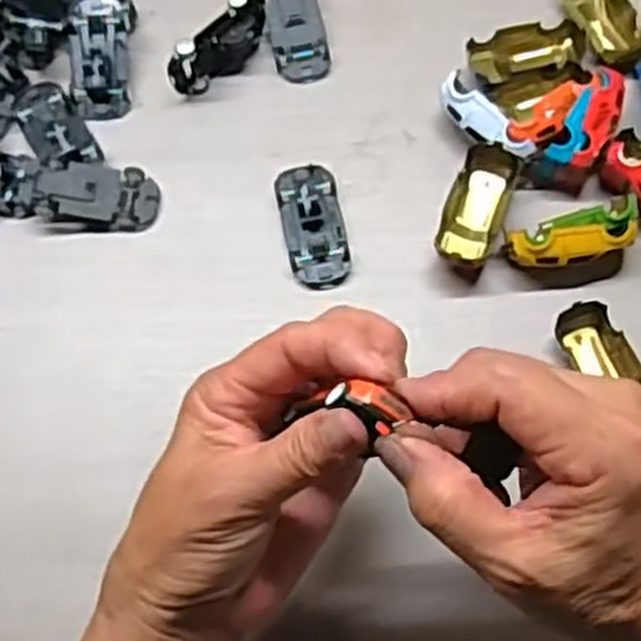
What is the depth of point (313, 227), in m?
0.443
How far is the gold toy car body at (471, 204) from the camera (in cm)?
44.8
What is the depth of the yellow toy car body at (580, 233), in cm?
43.9
